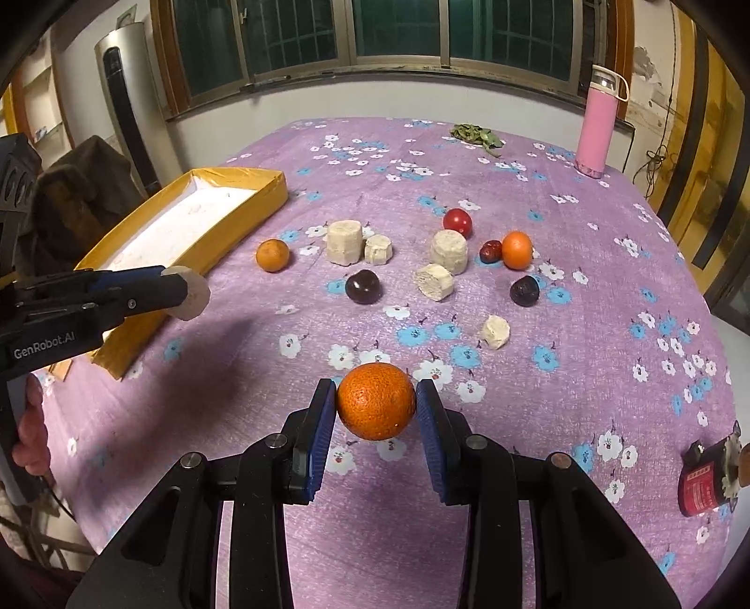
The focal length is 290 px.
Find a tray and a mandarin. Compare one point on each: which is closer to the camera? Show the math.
Tray: at (249, 204), depth ≈ 29.0 cm
Mandarin: at (376, 401), depth ≈ 10.8 cm
Depths: 10.8 < 29.0
Closer to the camera: mandarin
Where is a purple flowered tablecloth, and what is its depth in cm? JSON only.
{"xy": [610, 280], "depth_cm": 22.9}
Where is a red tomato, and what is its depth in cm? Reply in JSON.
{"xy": [457, 221], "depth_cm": 25.7}
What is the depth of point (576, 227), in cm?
28.8
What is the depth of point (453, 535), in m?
0.118
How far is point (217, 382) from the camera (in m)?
0.189
